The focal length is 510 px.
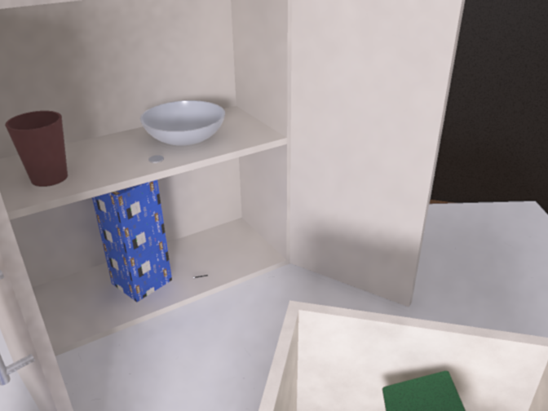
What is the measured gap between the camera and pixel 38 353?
18.37 inches

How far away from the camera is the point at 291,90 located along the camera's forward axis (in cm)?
76.1

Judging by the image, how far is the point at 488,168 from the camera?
267.1 centimetres

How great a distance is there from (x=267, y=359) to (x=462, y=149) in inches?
87.28

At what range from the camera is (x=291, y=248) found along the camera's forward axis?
91.2cm

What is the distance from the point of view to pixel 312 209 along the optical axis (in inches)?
33.24

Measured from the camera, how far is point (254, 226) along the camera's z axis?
100.8 centimetres

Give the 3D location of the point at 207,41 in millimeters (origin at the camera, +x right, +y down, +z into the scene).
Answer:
(-110, -271, 839)

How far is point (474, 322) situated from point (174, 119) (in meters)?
0.58

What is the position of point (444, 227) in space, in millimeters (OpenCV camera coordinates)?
(344, 44, 1031)

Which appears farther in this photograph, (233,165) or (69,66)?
(233,165)

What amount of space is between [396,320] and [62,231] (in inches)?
23.38

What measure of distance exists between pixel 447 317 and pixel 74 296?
2.001ft

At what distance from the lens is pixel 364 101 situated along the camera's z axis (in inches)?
27.80

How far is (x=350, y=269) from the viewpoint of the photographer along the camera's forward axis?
86.1cm

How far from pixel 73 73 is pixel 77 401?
0.47 m

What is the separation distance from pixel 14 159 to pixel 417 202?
591 mm

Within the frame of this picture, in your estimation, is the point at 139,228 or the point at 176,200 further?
the point at 176,200

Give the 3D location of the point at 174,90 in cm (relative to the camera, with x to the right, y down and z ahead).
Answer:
(-16.5, -19.2, 84.6)

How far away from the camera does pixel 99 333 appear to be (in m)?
0.78
